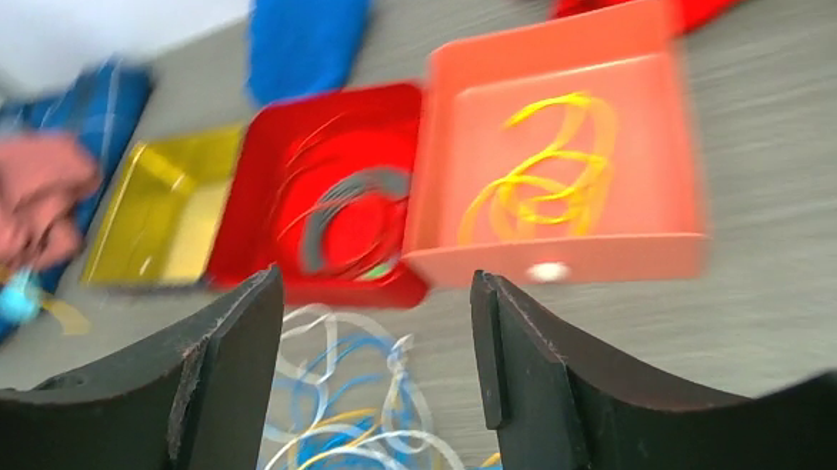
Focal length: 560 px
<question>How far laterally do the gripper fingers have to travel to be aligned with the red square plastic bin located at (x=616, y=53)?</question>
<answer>7.3 in right.</answer>
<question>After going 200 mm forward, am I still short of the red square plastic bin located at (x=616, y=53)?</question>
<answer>Yep.</answer>
